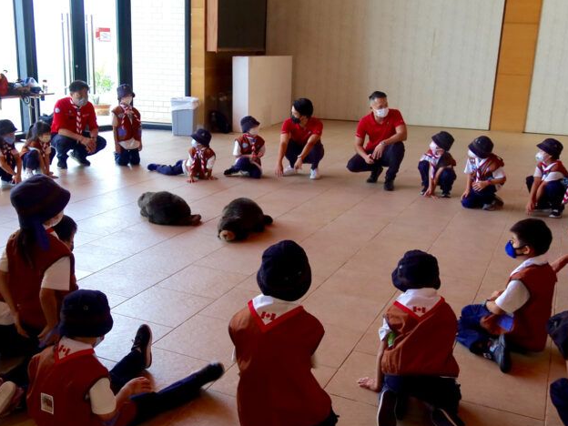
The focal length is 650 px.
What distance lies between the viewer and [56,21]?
9.61 metres

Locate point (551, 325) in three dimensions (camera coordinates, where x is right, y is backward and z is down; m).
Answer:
(1.02, -2.53, 0.43)

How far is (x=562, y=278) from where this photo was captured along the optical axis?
434 cm

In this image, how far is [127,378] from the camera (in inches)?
108

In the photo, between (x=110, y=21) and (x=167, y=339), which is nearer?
(x=167, y=339)

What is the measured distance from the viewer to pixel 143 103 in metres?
10.8

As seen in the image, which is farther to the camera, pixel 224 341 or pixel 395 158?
pixel 395 158

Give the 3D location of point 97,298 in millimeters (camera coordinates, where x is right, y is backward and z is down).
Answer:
(-638, -2197, 292)

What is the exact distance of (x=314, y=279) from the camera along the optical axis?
4159 millimetres

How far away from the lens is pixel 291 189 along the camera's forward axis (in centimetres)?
672

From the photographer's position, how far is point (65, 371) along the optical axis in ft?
7.16

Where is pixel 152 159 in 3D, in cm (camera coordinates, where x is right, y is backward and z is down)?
(-166, -816, -67)

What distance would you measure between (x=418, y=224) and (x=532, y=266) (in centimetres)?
260

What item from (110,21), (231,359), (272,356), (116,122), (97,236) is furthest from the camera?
(110,21)

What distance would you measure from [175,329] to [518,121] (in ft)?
32.6

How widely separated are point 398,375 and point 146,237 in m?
2.85

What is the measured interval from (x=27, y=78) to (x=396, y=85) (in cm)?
660

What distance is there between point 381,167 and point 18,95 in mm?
4594

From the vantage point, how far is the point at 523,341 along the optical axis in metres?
3.16

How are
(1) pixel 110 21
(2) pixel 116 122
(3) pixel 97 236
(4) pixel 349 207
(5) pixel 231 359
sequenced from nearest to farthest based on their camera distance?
(5) pixel 231 359 < (3) pixel 97 236 < (4) pixel 349 207 < (2) pixel 116 122 < (1) pixel 110 21

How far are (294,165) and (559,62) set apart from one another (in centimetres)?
630

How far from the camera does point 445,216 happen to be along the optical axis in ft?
19.3

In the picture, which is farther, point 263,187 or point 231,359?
point 263,187
